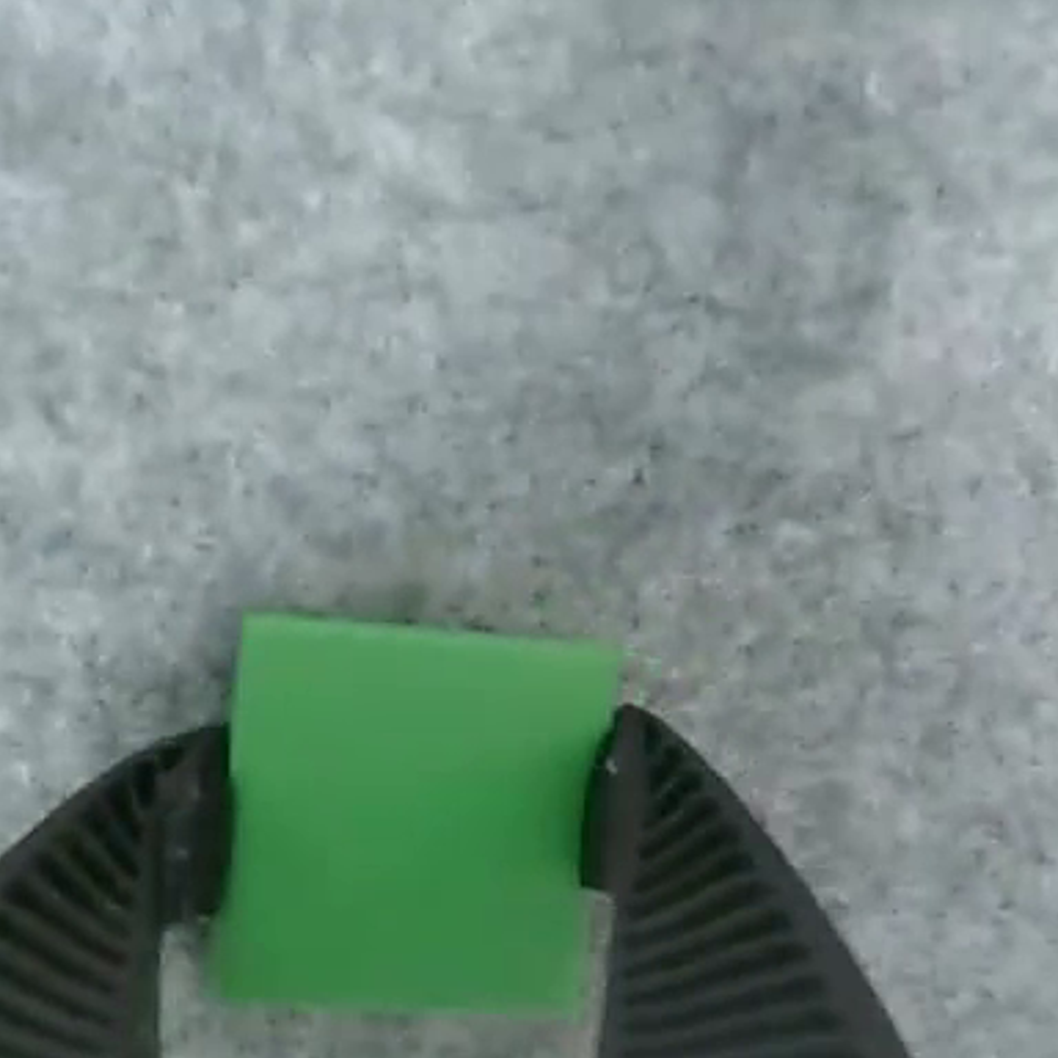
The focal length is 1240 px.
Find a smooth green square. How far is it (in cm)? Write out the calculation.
Location: (411, 764)
Endpoints: (397, 1009), (431, 628)
Apparent size = √((431 − 397)² + (1009 − 628)²) = 383 px
Real size ≈ 3.5 cm
Distance = focal length × real size ÷ apparent size = 1240 × 3.5 ÷ 383 = 11.3 cm
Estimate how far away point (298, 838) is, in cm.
11.2
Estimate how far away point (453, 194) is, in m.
0.12
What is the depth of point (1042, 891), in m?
0.14
